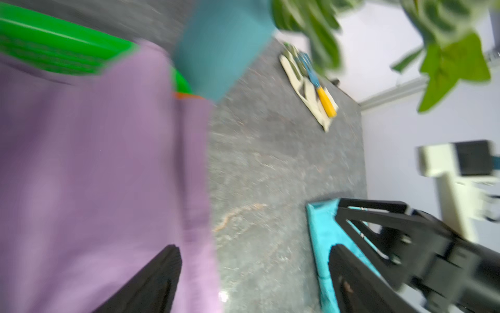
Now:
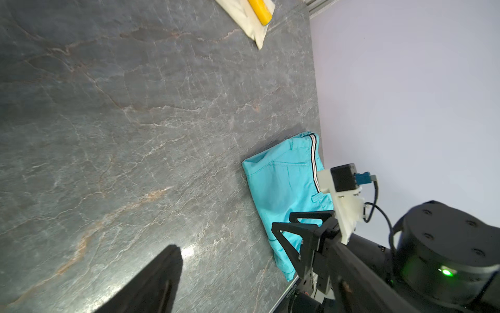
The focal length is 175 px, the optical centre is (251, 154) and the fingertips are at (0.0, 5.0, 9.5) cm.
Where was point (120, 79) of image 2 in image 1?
[258, 139]
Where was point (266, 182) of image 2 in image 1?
[323, 225]
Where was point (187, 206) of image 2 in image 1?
[271, 221]
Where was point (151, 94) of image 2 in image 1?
[267, 148]
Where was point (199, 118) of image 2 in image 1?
[286, 167]
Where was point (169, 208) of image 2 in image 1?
[263, 218]
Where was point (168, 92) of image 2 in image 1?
[274, 149]
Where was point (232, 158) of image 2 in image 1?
[300, 200]
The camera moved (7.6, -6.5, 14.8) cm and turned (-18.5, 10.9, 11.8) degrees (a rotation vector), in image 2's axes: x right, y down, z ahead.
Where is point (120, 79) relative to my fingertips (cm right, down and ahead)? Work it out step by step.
Match in image 1: (258, 139)
Lens distortion: small
With the camera's turn undone = (258, 139) rotated by (18.5, -10.9, -11.8) degrees = (214, 80)
Shift in x = 214 - 120 = 94 px
Pixels from centre = 214 - 251 = -37 px
Depth = (focal length * move right - pixels from centre * move ahead) / shift = (175 * 7.6 - (-37) * 14.8) / 94 = (1330 - (-547.6)) / 94 = 1877.6 / 94 = 20.0 cm
Right of the camera ~ -14.9 cm
Down from the camera ~ -8.0 cm
Offset = (right, down, depth) - fingertips = (-14.9, -8.0, 20.0) - (0.0, 5.0, 9.5) = (-14.9, -13.0, 10.5) cm
Is that point where the fingertips would close? no
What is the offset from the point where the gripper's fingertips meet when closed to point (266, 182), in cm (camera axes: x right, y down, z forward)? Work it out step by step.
Match in image 1: (323, 225)
Lens distortion: small, but non-square pixels can throw off triangulation
Depth ~ 33.8 cm
Right of the camera ~ 2.9 cm
Down from the camera ~ 5.1 cm
Offset = (right, down, depth) - fingertips = (2.9, 5.1, 33.8) - (0.0, 5.0, 9.5) = (2.9, 0.1, 24.3) cm
Is that point where the fingertips would close? no
